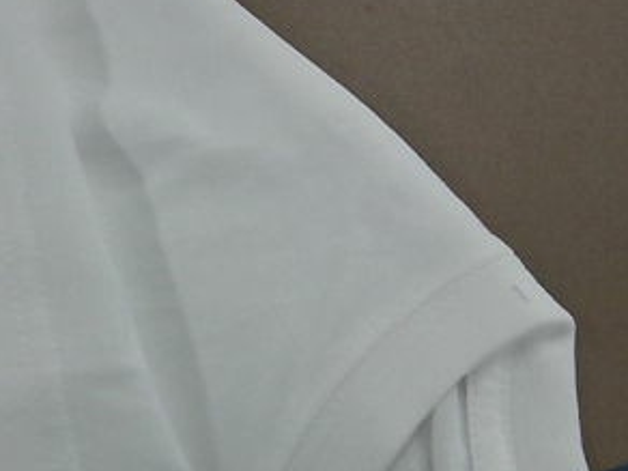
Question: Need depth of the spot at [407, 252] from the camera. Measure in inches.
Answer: ~9.7 inches

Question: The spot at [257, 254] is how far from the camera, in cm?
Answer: ~24.7 centimetres

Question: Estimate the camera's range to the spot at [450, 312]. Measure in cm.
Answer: ~24.0 centimetres

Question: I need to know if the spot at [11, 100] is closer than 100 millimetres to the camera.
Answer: no

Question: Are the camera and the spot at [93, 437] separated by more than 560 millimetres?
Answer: no

